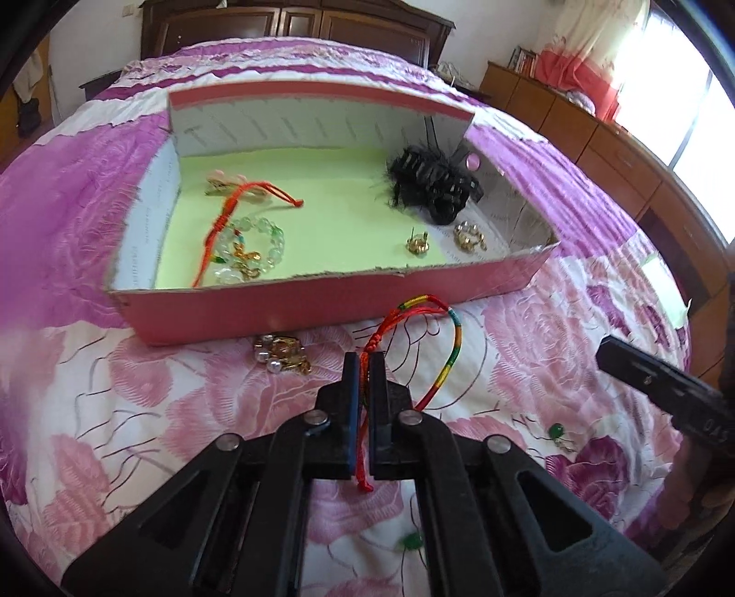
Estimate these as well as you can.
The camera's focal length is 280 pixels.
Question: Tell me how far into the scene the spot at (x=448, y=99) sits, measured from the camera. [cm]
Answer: Around 72.5 cm.

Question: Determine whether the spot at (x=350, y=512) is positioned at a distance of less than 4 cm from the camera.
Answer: No.

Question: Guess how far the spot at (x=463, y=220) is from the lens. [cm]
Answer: Around 23.6 cm.

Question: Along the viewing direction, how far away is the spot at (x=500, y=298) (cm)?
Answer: Around 19.1 cm.

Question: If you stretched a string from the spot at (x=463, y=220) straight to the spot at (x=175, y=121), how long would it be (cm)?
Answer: Around 25.8 cm.

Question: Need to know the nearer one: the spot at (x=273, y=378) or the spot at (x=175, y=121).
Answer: The spot at (x=273, y=378).

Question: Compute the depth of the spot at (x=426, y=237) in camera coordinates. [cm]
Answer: Around 19.2 cm.

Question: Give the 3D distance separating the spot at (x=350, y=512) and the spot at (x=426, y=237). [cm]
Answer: Around 17.2 cm.

